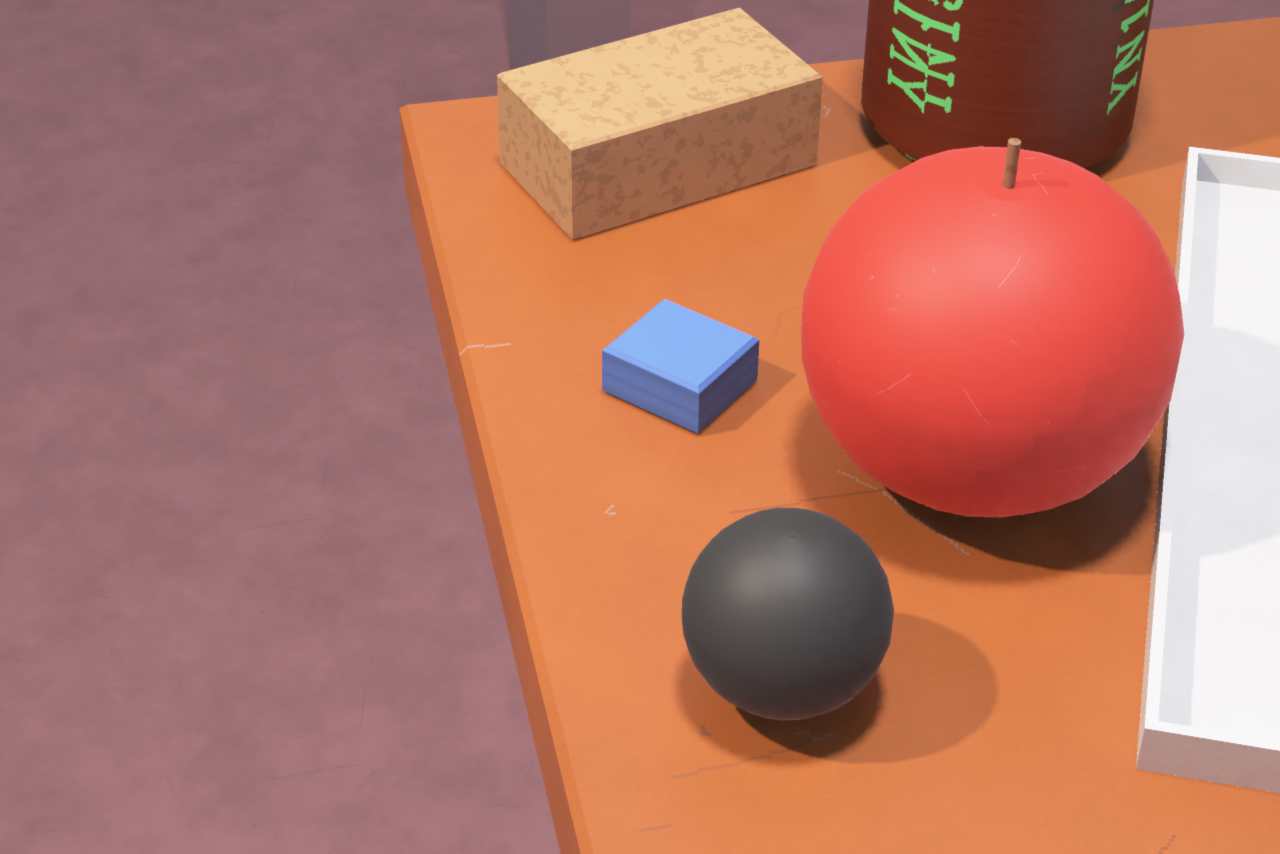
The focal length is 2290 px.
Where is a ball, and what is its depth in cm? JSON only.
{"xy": [787, 613], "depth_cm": 41.1}
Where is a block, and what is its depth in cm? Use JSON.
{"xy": [680, 365], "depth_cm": 50.1}
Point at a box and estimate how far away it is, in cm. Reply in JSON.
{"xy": [658, 121], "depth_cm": 55.2}
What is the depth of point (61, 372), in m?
2.038
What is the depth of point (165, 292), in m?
2.132
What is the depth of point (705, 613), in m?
0.419
